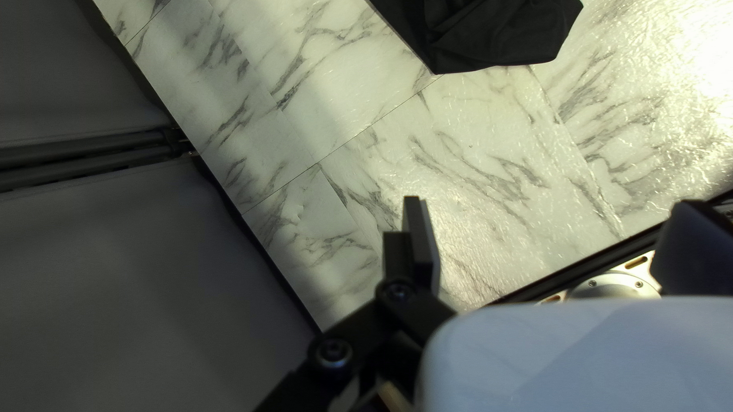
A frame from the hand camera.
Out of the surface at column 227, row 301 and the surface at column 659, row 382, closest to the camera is the surface at column 659, row 382.
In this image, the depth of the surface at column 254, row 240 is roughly 67.0 centimetres.
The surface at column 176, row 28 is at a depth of 60.0 centimetres.
